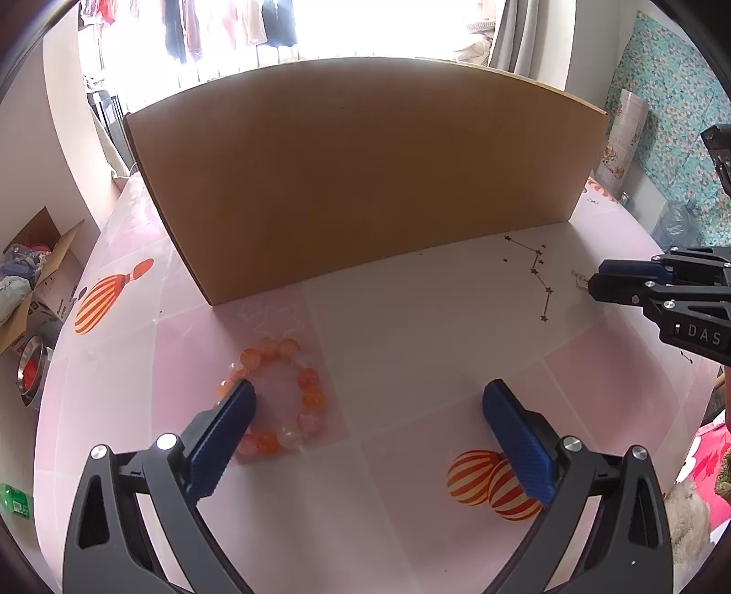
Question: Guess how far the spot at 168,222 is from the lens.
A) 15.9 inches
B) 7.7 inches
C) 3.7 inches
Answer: C

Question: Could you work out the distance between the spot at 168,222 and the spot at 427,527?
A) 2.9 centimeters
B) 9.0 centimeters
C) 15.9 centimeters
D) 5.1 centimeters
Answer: C

